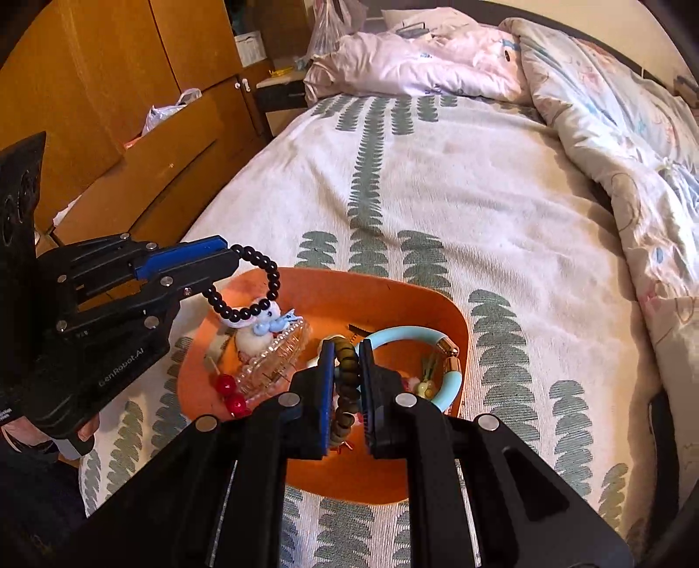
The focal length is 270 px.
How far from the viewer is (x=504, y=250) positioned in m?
0.26

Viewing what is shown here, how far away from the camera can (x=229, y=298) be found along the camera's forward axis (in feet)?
0.74

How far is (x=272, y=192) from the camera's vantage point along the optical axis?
39.6cm

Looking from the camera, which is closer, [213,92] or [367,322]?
[367,322]

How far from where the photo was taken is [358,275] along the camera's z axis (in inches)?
7.91

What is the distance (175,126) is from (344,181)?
814 millimetres

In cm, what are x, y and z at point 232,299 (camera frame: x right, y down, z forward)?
(-10.1, 1.6, 22.9)

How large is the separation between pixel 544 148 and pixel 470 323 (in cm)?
48.6

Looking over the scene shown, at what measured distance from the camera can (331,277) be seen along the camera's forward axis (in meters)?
0.21

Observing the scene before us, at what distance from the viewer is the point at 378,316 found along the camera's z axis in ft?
0.74

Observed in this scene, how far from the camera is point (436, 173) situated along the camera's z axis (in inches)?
14.51

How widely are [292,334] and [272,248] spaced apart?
0.425 feet

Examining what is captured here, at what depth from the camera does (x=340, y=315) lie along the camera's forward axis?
24.4 centimetres

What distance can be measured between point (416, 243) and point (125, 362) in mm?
271

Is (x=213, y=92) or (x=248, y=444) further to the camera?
(x=213, y=92)

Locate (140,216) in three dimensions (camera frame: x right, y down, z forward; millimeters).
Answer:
(-714, -224, 727)

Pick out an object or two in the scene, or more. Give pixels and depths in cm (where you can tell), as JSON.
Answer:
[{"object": "black bead bracelet", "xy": [262, 280]}, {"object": "orange tray", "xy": [437, 302], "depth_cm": 18.1}]
